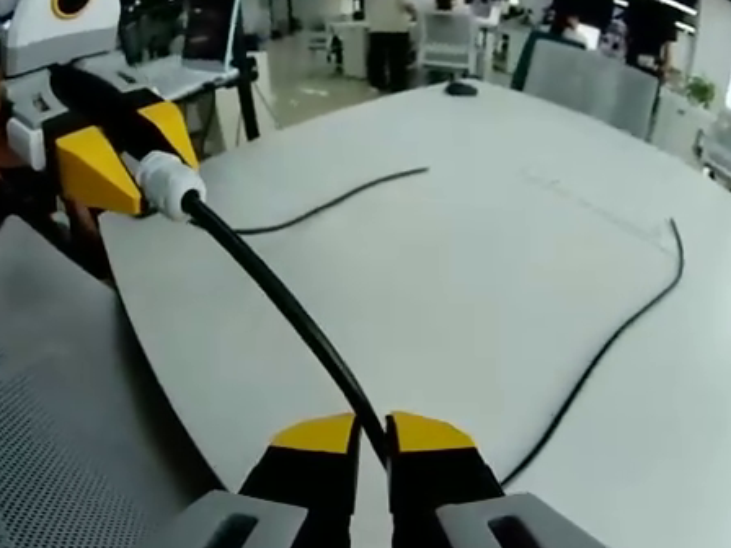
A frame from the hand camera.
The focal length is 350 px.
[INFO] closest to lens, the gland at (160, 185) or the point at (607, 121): the gland at (160, 185)
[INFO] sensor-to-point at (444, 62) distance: 2469 mm
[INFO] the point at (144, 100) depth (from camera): 122 mm
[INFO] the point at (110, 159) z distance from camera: 98 mm
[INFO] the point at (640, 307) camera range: 309 mm
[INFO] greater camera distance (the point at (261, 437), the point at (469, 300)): the point at (469, 300)
